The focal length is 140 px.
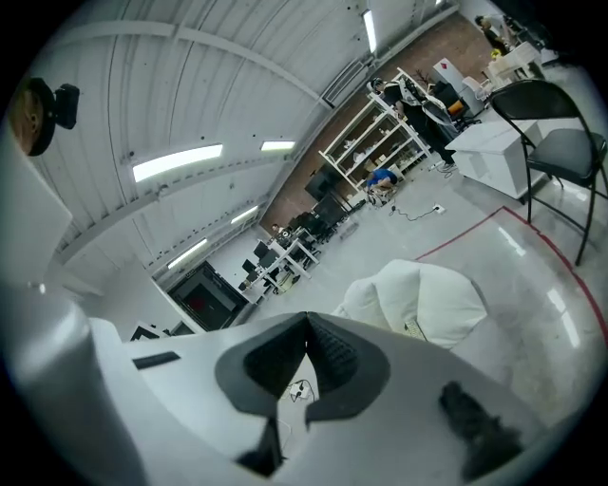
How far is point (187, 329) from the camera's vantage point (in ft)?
6.301

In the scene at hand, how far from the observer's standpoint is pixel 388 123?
2867 millimetres

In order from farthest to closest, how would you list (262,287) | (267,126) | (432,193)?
(262,287), (267,126), (432,193)

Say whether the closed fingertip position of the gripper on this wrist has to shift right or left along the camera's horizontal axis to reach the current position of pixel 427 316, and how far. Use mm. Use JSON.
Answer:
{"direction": "right", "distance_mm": 422}

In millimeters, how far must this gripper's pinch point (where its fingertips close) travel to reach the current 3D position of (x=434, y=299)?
502

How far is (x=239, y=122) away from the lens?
2.005 m

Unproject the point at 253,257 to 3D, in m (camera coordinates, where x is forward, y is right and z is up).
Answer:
(5.470, -2.127, -0.581)

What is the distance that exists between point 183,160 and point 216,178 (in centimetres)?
128.5

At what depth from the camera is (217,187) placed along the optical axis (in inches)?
118.07

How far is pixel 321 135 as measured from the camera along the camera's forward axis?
3939 millimetres

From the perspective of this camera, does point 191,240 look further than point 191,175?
Yes

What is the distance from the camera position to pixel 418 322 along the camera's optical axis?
0.427 meters

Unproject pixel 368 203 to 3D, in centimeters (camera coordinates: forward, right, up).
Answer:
(398.1, 181.2, 117.1)

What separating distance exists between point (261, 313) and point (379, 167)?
5353 millimetres

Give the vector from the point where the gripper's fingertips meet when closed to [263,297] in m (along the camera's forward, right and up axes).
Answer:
(4.894, -1.591, -1.966)

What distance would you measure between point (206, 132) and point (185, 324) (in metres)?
3.279

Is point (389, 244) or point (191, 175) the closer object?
point (389, 244)

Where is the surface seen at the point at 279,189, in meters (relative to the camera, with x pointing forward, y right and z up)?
(5.404, -1.067, 2.121)

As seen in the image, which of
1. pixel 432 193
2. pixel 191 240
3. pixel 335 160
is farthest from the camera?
pixel 335 160

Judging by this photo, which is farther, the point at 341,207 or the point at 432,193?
the point at 341,207

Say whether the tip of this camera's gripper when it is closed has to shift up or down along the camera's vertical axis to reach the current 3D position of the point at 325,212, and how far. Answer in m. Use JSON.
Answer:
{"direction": "up", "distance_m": 0.766}

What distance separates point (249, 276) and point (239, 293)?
5.320 ft

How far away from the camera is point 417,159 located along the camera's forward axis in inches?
112.16

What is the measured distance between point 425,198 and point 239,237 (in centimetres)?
598.5

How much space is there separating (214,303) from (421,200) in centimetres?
668.9

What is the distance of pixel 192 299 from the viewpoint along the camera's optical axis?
13.839ft

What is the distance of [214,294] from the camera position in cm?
484.1
